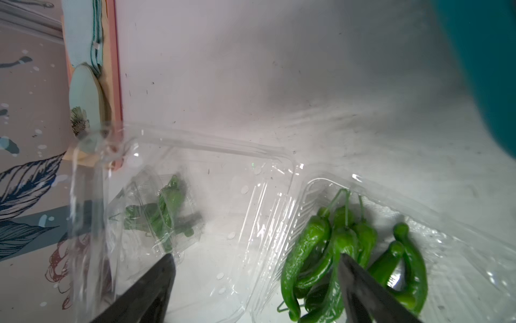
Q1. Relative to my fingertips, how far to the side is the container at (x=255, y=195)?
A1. left by 0.2 cm

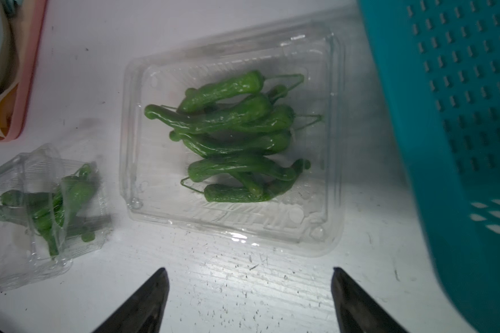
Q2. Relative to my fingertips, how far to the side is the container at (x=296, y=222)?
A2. right by 4.3 cm

